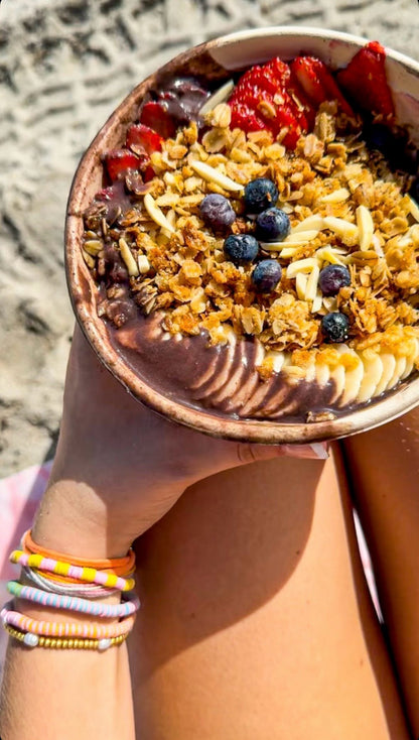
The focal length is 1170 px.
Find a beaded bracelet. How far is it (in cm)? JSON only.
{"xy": [75, 602], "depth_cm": 55.0}
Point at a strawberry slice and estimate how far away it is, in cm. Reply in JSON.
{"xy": [369, 81], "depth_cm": 51.8}
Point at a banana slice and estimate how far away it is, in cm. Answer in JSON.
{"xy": [351, 377], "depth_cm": 49.7}
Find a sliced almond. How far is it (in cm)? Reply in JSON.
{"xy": [216, 176], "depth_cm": 51.6}
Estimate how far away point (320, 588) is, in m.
0.592
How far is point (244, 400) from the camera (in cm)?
49.7
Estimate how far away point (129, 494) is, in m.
0.546
